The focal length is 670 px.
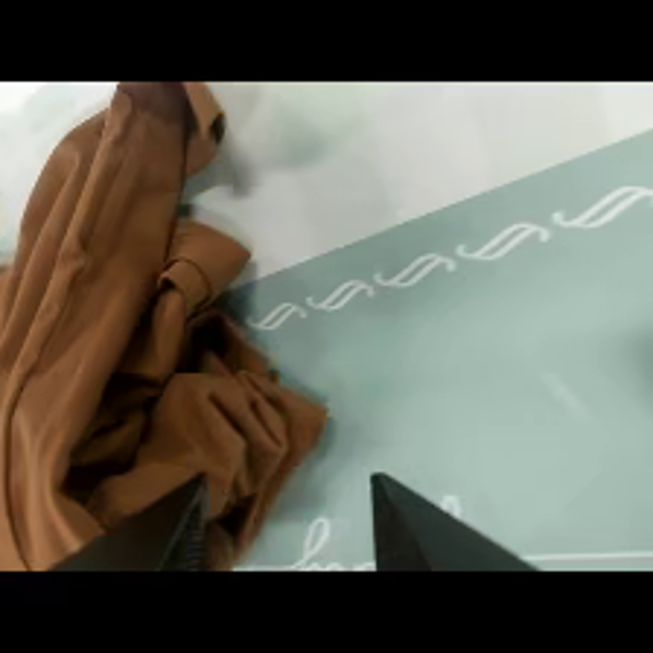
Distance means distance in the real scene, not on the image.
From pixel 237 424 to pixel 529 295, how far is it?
4.97 inches

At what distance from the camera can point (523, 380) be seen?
0.243 m

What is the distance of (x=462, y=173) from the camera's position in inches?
9.60

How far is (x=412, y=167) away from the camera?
0.835ft

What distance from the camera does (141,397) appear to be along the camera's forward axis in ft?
0.934

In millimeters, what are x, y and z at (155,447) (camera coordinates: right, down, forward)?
(-53, 35, 277)

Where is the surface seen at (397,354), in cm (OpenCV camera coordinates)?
(4.6, -0.4, 27.1)

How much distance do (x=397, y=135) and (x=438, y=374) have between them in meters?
0.094

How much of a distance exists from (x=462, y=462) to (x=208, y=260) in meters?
0.138

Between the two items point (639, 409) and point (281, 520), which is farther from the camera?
point (281, 520)

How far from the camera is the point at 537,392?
0.790 feet

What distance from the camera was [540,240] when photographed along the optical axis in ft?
0.759

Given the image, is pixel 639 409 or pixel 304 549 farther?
pixel 304 549

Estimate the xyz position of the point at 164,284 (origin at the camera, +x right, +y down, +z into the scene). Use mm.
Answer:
(-52, -35, 295)

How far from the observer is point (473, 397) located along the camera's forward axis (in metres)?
0.255

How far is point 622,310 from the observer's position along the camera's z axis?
220 millimetres

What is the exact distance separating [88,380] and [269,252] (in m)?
0.098

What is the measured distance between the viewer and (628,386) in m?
0.223

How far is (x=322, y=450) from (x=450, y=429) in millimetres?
63
